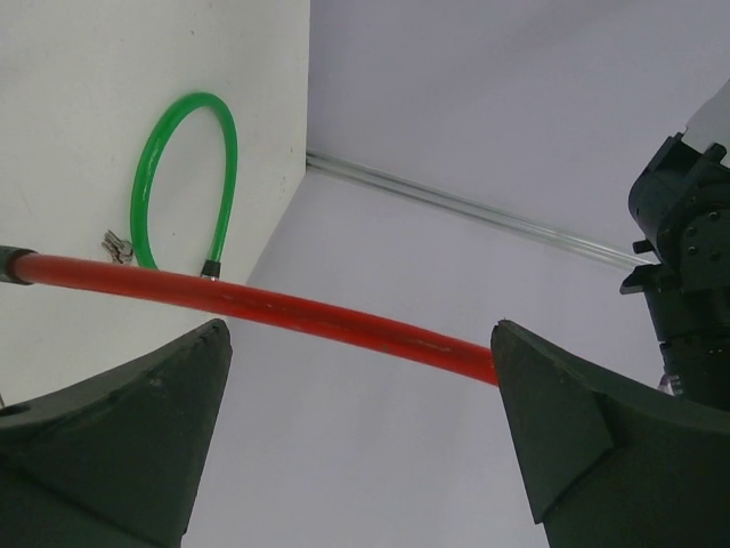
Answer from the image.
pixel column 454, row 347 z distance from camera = 15.2cm
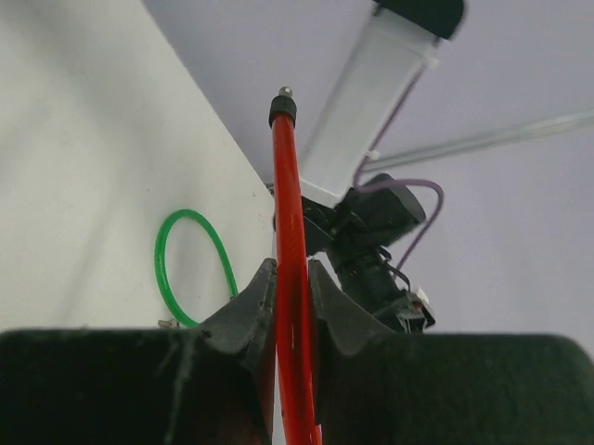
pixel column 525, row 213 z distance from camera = 76.8cm
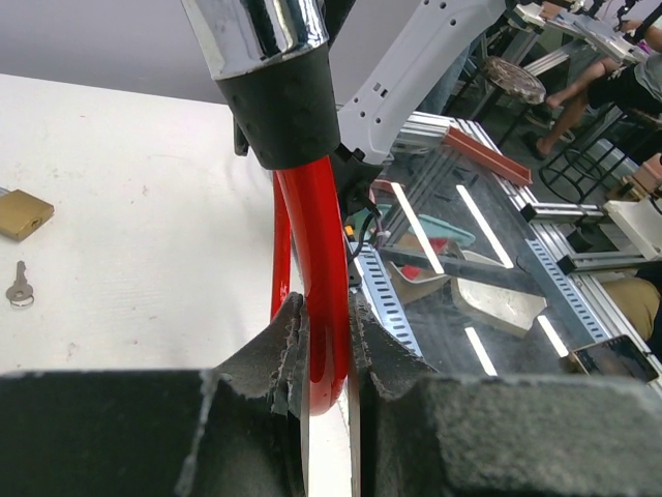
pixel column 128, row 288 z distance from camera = 40.6cm
